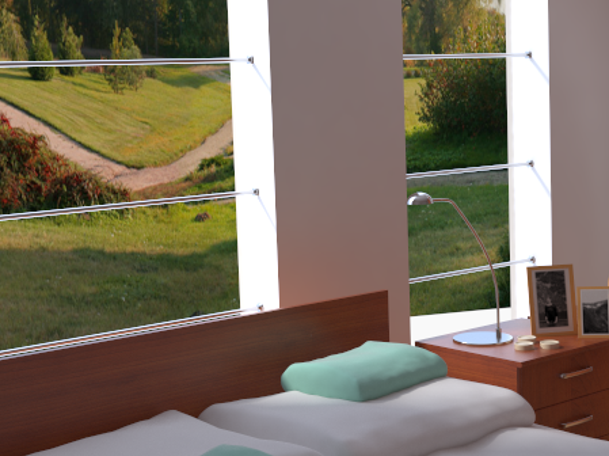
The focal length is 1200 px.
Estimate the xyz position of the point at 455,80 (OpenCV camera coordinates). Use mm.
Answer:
(750, -734, 5999)

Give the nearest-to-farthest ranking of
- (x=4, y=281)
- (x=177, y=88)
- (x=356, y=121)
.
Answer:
(x=356, y=121) → (x=4, y=281) → (x=177, y=88)

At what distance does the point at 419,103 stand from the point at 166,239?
1.45m

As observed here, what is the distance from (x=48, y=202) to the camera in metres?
5.21

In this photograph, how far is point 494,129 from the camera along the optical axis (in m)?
6.08

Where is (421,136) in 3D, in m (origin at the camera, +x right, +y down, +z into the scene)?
(0.58, -0.45, 5.97)

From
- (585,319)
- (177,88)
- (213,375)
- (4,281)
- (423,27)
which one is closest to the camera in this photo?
(213,375)

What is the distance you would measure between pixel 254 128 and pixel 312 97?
19 cm

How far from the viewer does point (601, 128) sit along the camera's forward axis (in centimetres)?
429

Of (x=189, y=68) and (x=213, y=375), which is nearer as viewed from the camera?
(x=213, y=375)

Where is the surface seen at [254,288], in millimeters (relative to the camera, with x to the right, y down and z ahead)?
(-146, 175, 3499)

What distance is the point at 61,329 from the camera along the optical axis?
528 cm

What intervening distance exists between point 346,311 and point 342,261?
34 cm

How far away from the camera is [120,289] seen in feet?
17.8

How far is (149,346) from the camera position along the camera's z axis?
2852 mm

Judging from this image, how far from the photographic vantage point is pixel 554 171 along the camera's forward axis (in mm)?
4138

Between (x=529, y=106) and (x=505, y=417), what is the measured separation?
1653mm

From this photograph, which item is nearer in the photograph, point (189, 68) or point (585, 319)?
point (585, 319)

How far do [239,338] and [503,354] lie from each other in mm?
678

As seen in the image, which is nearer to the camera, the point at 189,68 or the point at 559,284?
the point at 559,284

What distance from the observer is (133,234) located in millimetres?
5429

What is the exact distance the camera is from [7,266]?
5123 mm

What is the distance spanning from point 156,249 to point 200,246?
0.21 meters
